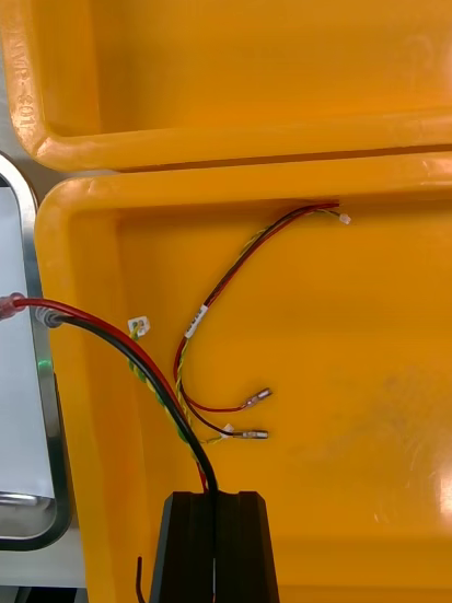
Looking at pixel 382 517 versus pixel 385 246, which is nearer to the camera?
pixel 385 246

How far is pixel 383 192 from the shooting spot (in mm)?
188

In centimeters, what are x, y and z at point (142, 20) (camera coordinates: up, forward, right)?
(15.7, 23.5, -4.6)

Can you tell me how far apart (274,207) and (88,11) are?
150mm

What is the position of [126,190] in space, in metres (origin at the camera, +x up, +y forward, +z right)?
(0.050, 0.192, -0.045)

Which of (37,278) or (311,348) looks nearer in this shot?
(37,278)

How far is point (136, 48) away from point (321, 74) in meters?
0.105

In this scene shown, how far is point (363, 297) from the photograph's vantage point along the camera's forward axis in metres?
0.262

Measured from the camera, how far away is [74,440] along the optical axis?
22.1cm

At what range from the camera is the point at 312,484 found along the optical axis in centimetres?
29.1

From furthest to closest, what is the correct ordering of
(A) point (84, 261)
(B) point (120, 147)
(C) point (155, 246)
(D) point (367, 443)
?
(D) point (367, 443) → (C) point (155, 246) → (A) point (84, 261) → (B) point (120, 147)

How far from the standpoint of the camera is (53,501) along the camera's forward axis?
0.969 ft

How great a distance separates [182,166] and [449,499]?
0.893ft

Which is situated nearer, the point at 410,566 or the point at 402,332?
the point at 402,332

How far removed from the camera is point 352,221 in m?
0.253

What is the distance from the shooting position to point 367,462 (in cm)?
28.6

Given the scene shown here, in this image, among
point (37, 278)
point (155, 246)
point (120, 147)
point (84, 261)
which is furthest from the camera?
point (155, 246)

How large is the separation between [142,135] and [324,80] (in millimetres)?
115

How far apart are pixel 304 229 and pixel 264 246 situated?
26 mm

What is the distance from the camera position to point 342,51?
9.22 inches

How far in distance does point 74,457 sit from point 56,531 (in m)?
0.094

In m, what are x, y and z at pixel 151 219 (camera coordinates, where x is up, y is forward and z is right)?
(0.049, 0.258, -0.045)

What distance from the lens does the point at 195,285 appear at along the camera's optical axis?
0.870 ft
